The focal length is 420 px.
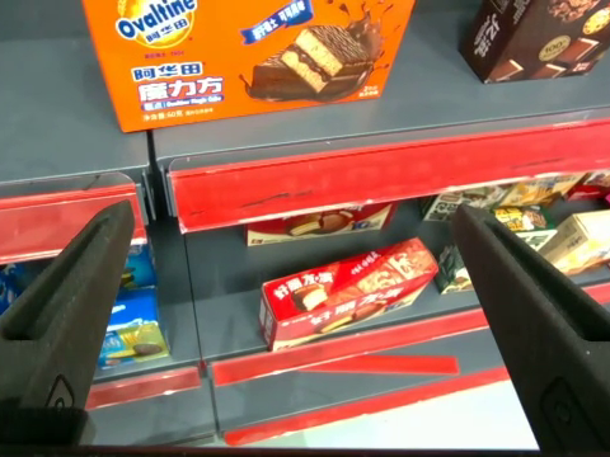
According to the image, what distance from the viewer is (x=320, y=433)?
101.4cm

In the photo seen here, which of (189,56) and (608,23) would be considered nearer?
(189,56)

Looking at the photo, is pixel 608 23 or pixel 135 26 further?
pixel 608 23

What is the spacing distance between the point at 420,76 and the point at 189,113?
0.169 meters

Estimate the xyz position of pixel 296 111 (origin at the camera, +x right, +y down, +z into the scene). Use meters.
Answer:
(-0.006, -0.078, 0.276)

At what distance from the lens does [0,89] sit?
0.264 m

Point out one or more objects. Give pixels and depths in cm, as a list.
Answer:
- orange box (249, 57): 23.2 cm

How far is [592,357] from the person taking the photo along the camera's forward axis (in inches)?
2.98

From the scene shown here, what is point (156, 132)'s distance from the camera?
0.251 meters

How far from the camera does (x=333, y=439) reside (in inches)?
39.67

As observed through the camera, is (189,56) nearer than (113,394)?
Yes

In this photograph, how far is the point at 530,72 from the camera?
316mm

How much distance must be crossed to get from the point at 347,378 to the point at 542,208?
1.821ft

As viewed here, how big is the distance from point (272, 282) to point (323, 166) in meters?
0.293

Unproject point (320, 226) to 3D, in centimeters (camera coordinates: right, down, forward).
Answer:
(2.3, -0.3, 67.7)

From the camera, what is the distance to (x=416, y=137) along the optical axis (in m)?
0.282

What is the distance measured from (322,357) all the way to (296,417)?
350mm

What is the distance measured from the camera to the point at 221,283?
631mm
